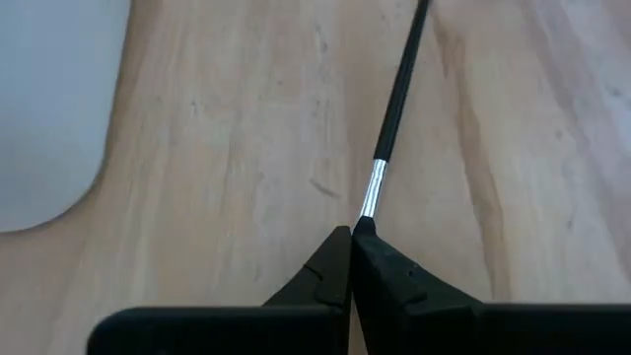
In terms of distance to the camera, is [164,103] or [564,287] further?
[164,103]

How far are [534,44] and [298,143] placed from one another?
4.03 inches

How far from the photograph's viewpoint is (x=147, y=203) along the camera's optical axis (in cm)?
11.0

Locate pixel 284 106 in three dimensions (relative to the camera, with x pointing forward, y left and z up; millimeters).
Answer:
(122, 13, 28)

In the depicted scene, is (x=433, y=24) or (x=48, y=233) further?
(x=433, y=24)

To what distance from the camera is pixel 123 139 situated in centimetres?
12.0

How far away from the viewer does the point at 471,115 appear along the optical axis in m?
0.117

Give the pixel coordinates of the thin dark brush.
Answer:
(399, 94)

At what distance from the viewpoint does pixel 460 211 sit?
0.341 ft

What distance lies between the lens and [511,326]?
3.5cm

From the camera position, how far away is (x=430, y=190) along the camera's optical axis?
0.107m

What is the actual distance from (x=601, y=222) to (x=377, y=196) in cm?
7.1

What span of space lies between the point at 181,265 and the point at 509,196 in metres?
0.109

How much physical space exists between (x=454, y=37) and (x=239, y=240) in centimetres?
11.5

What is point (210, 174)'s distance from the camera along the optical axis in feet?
0.371

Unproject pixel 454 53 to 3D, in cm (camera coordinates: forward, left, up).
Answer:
(12.6, -5.4, 5.1)

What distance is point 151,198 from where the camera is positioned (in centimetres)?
11.1
